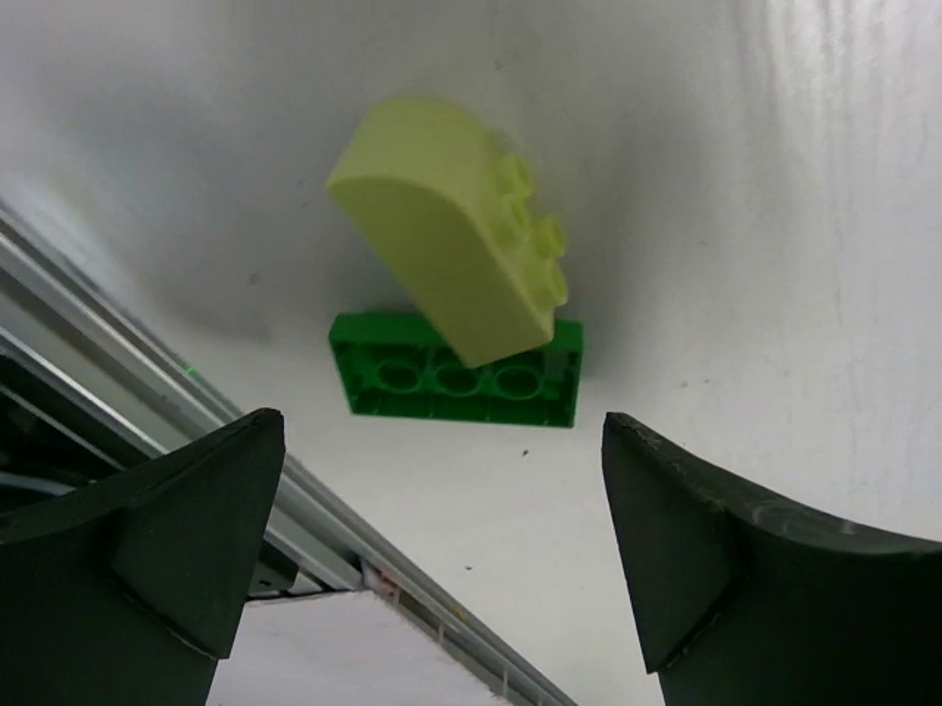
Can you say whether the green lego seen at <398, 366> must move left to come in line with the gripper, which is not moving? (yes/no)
No

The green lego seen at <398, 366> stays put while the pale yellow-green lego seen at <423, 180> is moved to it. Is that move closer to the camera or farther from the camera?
Farther

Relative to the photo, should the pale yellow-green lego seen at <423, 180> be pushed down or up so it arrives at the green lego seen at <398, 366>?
Down

